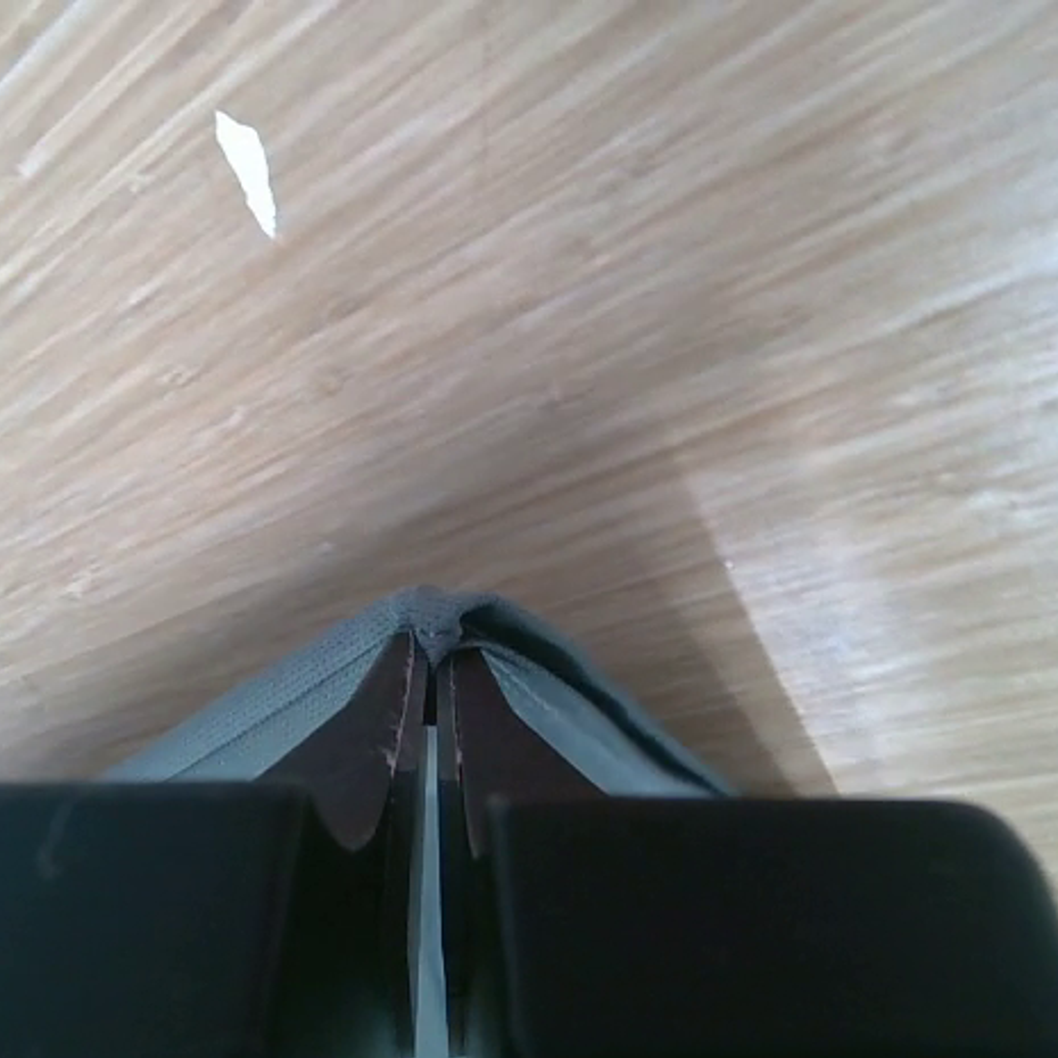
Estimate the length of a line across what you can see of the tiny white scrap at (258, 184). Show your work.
True size ≈ 2.6 cm
Opposite edges: (227, 115), (276, 222)
Size in the image = √((276 - 227)² + (222 - 115)²) = 118 px
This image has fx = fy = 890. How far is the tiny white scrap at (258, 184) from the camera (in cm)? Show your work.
Distance from the camera = focal length · true size / size in the image = 890 · 2.6 / 118 = 19.6 cm
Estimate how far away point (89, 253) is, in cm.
23.7
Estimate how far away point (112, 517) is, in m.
0.270
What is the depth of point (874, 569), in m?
0.181
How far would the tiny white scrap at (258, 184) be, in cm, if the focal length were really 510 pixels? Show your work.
Distance from the camera = focal length · true size / size in the image = 510 · 2.6 / 118 = 11.2 cm
